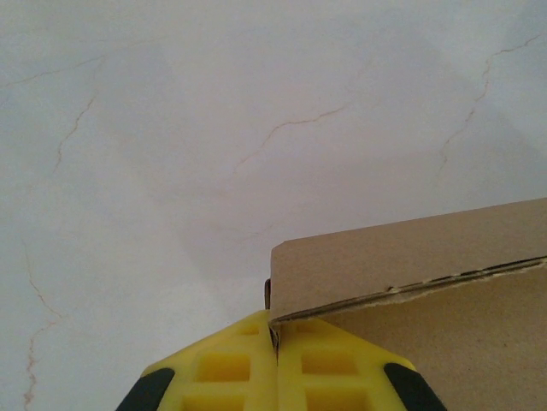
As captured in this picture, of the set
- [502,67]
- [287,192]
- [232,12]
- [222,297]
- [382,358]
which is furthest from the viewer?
[232,12]

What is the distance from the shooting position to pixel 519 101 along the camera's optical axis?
12.70 inches

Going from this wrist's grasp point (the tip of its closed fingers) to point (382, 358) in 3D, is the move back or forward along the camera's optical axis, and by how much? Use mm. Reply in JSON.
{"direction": "back", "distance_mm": 28}

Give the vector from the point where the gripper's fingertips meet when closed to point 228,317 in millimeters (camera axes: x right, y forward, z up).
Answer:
(-36, 161, -50)

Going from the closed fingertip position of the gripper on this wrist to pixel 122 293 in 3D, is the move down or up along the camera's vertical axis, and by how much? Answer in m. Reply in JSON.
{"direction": "down", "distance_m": 0.036}

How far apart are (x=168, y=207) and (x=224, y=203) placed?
5.0 centimetres

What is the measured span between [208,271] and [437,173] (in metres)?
0.21

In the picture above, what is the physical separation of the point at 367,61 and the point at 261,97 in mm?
122

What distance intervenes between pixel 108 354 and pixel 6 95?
32.5 cm

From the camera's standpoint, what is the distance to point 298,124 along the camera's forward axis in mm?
330

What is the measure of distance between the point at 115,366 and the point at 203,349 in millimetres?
219

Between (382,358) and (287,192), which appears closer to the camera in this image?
(382,358)

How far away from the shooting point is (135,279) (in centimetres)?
27.2

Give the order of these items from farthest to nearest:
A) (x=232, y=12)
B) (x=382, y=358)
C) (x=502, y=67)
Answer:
(x=232, y=12) > (x=502, y=67) > (x=382, y=358)

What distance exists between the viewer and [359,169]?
302 millimetres

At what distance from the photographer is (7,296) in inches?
10.79

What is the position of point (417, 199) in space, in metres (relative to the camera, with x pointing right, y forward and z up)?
(0.122, 0.285, 0.004)

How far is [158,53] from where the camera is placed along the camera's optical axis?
391mm

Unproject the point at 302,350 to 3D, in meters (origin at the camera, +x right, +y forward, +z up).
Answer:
(0.006, 0.070, -0.031)

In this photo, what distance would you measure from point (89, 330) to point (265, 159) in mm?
201

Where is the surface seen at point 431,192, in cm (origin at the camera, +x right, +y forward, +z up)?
(13.5, 28.7, 1.1)

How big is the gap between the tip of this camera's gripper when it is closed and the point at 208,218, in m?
0.21

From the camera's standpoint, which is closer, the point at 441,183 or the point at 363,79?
the point at 441,183

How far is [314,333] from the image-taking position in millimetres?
77

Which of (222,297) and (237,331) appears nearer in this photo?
(237,331)

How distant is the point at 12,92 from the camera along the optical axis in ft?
1.25

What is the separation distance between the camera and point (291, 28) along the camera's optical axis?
393 mm
